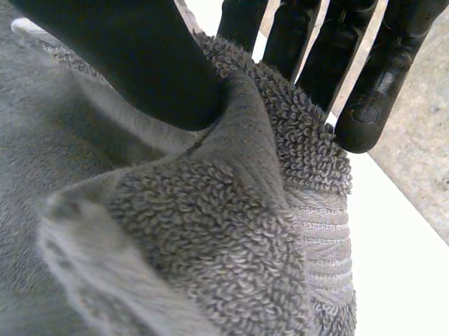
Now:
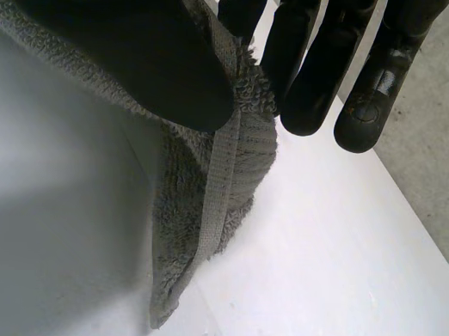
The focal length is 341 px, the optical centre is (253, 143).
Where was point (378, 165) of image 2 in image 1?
[435, 240]
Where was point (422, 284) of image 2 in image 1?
out of view
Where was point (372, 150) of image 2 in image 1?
[425, 223]
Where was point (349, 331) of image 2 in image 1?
out of view
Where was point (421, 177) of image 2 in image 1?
out of view
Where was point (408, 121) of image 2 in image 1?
out of view
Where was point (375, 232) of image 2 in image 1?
out of view
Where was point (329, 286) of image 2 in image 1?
out of view
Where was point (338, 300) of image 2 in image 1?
out of view
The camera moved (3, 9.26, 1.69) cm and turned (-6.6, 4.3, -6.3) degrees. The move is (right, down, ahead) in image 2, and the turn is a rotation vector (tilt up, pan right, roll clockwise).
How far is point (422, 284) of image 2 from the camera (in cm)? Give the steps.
Same point in image 1: out of view, so can't triangulate
Depth ≈ 44.8 cm
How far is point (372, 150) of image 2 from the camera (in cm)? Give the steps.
Same point in image 1: (425, 223)
Lens distortion: small
Without the rotation = (425, 223) rotated by (6.6, -4.3, 6.3) degrees = (384, 197)
Parallax in y = 197 − 150 = 47 px
Pixels from centre = 197 − 143 = 54 px
Depth = (focal length × move down − pixels from centre × move ahead) / parallax = (341 × 9.26 − 54 × 1.69) / 47 = (3157.66 − 91.26) / 47 = 3066.4 / 47 = 65.2 cm
